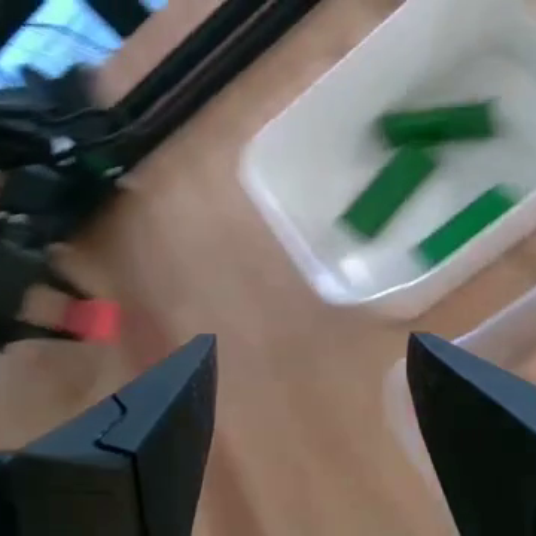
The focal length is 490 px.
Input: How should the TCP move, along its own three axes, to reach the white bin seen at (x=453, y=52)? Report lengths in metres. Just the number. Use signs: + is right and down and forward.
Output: (0.118, -0.079, 0.277)
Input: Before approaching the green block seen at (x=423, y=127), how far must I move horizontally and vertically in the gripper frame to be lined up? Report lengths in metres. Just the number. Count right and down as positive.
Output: (0.091, -0.031)
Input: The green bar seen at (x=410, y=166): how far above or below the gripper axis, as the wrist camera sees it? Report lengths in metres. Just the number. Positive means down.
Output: -0.006
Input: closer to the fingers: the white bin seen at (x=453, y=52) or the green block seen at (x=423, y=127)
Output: green block
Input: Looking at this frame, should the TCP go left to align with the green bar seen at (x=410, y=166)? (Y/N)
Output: N.
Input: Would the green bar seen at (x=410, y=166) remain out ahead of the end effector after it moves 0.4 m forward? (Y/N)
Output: N.
